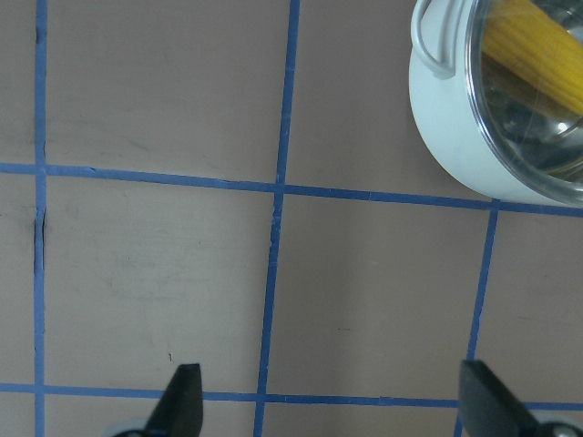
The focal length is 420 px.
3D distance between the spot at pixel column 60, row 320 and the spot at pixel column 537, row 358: 54.2 cm
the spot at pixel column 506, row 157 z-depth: 32.1 cm
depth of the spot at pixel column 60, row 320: 44.5 cm
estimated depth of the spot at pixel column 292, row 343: 47.0 cm
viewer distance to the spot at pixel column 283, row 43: 42.1 cm
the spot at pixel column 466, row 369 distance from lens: 13.9 cm
